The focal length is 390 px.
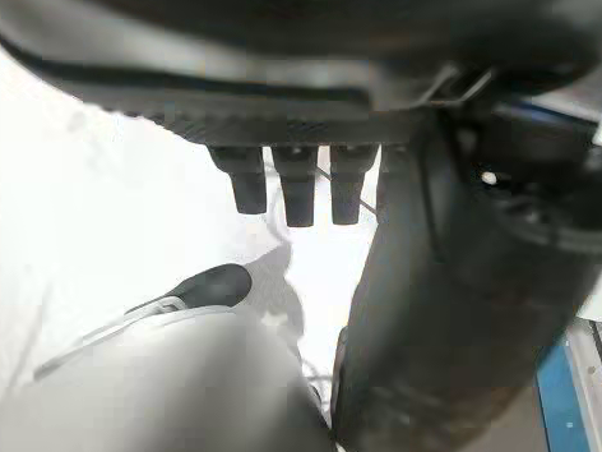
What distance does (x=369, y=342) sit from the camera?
0.066 metres

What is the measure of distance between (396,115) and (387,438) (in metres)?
0.060

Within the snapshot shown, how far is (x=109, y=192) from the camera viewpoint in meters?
0.590

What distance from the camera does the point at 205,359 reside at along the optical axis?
4.32 inches

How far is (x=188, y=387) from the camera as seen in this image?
10.0 centimetres

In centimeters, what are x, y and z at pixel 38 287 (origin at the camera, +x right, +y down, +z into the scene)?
(-36.6, 9.0, 59.0)

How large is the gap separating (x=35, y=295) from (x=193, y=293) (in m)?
0.274

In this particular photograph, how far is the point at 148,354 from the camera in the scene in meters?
0.110

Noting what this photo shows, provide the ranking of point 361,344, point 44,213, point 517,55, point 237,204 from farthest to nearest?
point 44,213, point 237,204, point 361,344, point 517,55

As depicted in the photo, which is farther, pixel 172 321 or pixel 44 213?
pixel 44 213

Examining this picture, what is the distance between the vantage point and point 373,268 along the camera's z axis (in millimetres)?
65

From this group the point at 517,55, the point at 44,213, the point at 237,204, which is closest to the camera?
the point at 517,55

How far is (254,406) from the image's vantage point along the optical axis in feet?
0.317

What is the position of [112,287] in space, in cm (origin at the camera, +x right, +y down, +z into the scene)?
(-27.0, 9.2, 59.4)

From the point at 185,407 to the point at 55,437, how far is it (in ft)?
0.099

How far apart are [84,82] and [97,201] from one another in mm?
587

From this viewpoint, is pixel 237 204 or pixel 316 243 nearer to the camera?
pixel 237 204

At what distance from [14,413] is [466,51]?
0.135 meters

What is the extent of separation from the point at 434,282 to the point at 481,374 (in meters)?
0.018

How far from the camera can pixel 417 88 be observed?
0.052m

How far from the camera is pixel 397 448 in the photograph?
0.072m

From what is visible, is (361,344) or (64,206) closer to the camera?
(361,344)

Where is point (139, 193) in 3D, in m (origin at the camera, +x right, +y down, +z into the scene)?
(-0.227, -0.044, 0.591)
